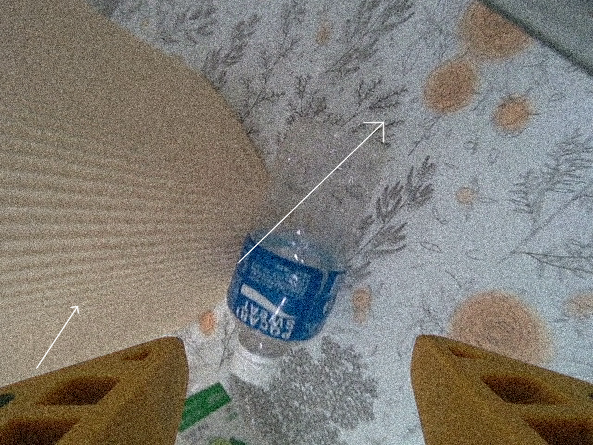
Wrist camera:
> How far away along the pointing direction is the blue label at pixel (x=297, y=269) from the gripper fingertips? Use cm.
9
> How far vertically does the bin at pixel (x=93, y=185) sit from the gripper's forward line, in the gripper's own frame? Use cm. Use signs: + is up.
2
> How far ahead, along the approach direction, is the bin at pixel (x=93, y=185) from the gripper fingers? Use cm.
7
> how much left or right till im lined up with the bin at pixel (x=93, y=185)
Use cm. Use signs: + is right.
-8
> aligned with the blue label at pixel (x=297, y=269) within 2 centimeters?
no
